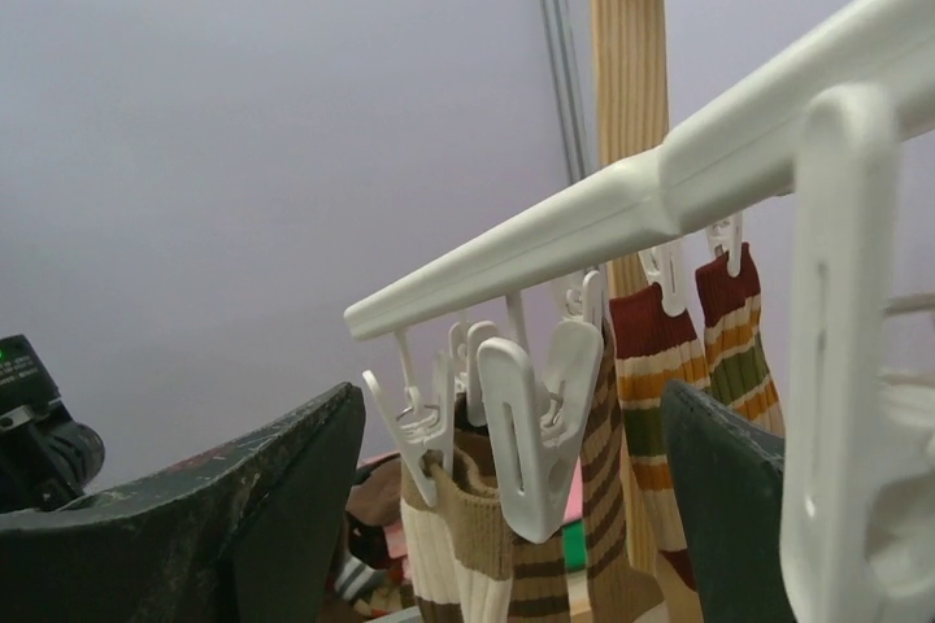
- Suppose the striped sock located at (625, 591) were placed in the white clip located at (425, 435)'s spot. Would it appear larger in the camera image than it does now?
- Yes
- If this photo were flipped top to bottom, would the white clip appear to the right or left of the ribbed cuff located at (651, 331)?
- Left
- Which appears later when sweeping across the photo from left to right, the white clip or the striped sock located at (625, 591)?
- The striped sock
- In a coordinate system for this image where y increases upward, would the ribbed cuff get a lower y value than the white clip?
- No
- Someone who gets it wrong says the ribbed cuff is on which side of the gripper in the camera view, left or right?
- Left
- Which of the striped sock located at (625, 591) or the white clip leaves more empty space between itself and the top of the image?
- The striped sock
